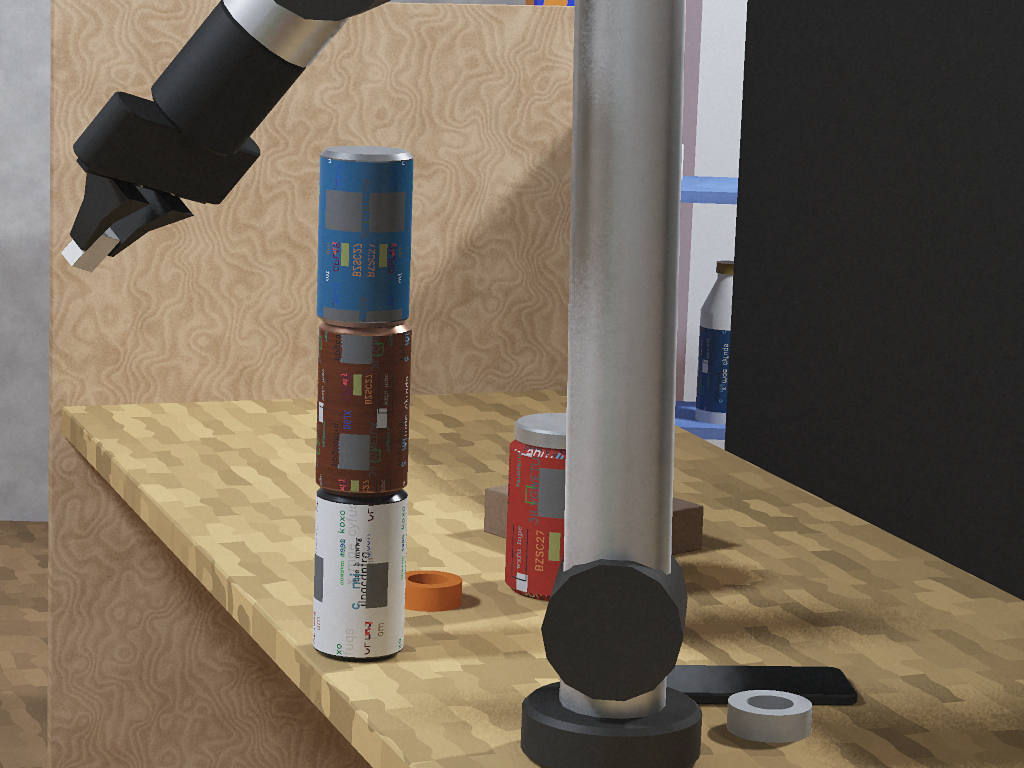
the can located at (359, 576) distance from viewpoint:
6.4 feet
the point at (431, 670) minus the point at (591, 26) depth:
0.9 feet
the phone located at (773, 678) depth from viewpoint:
6.3 feet
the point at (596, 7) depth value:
5.4 feet
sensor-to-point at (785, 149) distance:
9.7 feet
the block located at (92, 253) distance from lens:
5.7 feet
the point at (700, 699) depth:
6.2 feet
